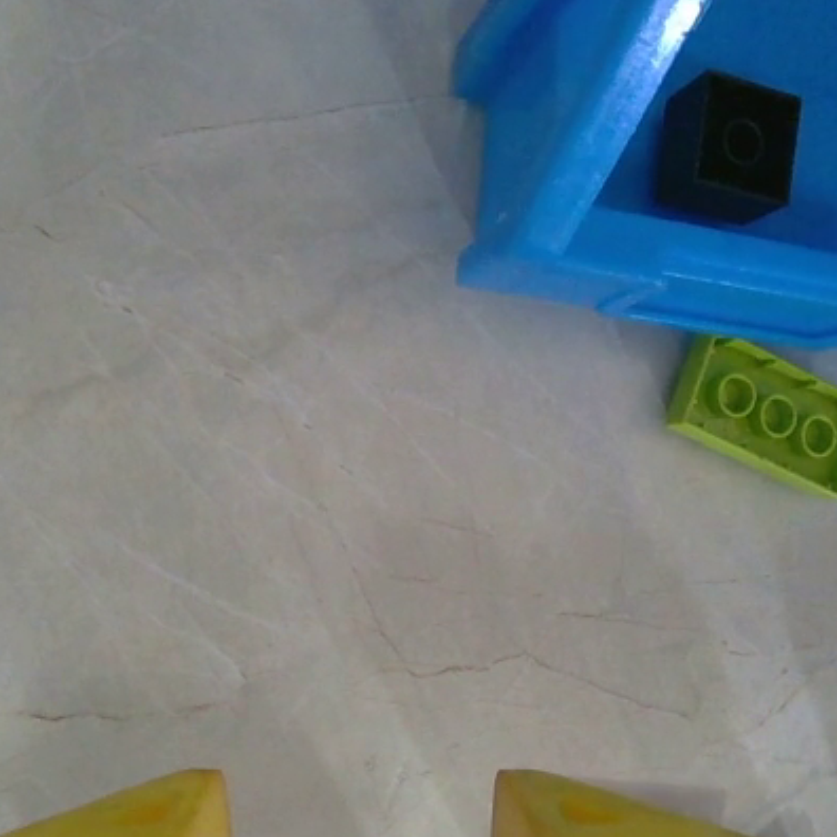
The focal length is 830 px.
Would you say the claw sits to the right of the green brick near (742, 402)? Answer: no
If the black cube near (730, 134) is your reference, is the green brick near (742, 402) up or down in this image? Answer: down
jaws left of the black cube near (730, 134)? Answer: yes
